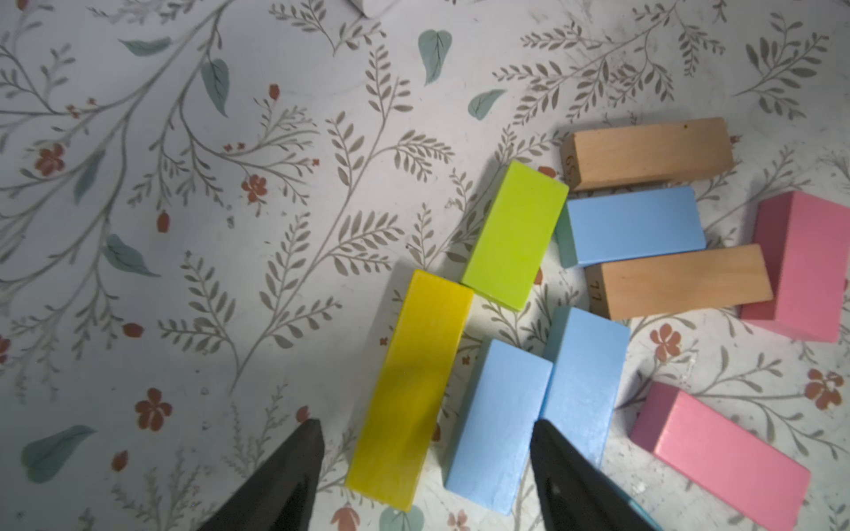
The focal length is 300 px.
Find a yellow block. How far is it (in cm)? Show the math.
Location: (394, 441)
Edges: (378, 380), (441, 399)
Apparent size = √((441 - 378)² + (399 - 380)²) = 66 px
Real size ≈ 2.8 cm
Distance = focal length × real size / apparent size = 300 × 2.8 / 66 = 12.7 cm
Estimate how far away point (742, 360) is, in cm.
14.4
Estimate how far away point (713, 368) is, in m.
0.14
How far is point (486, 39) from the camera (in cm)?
16.6
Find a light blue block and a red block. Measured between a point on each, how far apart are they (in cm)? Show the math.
Light blue block: at (589, 341), depth ≈ 13.1 cm
Red block: at (689, 436), depth ≈ 12.6 cm
Difference in the image plane ≈ 5.4 cm
Depth difference = 13.1 - 12.6 = 0.5 cm
Distance = √(difference in the image plane² + depth difference²) = √(5.4² + 0.5²) = 5.4 cm
